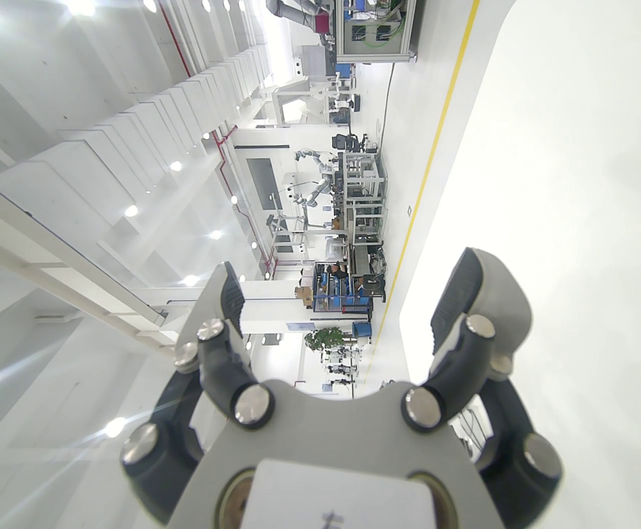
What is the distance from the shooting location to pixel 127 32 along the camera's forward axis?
359.9 centimetres

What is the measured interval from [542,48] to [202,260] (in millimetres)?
6322

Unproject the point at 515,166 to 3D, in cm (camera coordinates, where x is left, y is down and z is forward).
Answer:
(-25.7, -11.9, 32.6)

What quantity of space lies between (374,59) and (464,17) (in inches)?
48.37

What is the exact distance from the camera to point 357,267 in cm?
483.0

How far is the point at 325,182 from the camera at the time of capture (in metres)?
4.384

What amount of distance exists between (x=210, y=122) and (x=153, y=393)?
5500 millimetres

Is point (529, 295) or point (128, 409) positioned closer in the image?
point (529, 295)

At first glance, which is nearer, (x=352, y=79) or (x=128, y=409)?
(x=128, y=409)

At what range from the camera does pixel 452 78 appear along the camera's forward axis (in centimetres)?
179.8

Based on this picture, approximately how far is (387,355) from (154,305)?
444.0cm

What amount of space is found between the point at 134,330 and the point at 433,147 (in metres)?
5.615

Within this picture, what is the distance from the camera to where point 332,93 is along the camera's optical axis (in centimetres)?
581.3

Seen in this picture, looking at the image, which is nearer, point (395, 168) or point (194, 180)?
point (395, 168)

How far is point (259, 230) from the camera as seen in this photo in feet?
23.679

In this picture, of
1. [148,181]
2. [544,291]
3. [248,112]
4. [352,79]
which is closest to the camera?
[544,291]

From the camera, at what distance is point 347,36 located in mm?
2524

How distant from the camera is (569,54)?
247 millimetres

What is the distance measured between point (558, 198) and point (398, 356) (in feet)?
12.481

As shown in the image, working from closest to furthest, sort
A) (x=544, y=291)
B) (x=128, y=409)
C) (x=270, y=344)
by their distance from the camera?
(x=544, y=291)
(x=128, y=409)
(x=270, y=344)

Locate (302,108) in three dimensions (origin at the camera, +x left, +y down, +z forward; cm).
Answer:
(102.3, -382.6, 611.2)

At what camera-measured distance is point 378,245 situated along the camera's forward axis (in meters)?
4.961

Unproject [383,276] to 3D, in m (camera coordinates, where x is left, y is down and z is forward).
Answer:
(-0.900, 0.600, 4.581)
